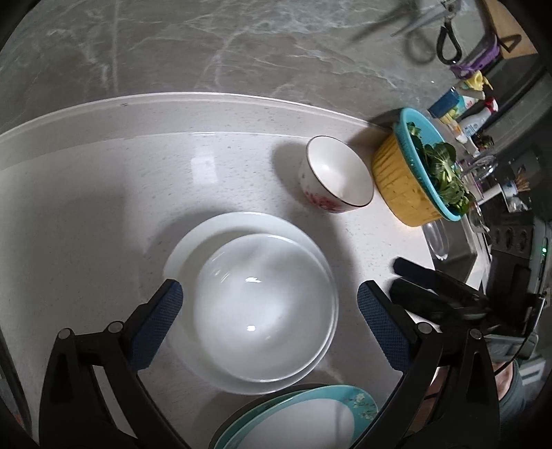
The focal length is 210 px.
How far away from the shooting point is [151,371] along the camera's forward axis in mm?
132

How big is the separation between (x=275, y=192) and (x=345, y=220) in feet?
0.362

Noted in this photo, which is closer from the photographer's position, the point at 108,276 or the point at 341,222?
the point at 108,276

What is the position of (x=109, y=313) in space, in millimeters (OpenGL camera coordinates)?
(-145, -81, -135)

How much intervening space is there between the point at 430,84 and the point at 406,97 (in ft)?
0.187

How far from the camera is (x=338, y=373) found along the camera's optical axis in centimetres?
19.6

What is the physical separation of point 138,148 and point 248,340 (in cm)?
23.8

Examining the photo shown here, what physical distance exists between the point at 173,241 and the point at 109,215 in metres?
0.075

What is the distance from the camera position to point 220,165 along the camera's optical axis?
0.793 ft

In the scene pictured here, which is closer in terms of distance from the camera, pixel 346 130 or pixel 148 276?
pixel 148 276

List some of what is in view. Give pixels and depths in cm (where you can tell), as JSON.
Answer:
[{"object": "sink", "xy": [455, 249]}, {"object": "marble wall", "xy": [241, 45], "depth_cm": 14.3}, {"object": "larger white bowl", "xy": [193, 238]}]

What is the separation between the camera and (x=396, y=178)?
1.056 ft

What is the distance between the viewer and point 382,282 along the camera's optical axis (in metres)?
0.278

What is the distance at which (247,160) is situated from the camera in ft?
0.849

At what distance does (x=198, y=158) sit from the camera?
0.232m

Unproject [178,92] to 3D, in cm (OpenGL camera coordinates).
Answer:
(-9.6, 13.2, -17.1)

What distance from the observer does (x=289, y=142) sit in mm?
301

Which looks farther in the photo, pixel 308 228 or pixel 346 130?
pixel 346 130
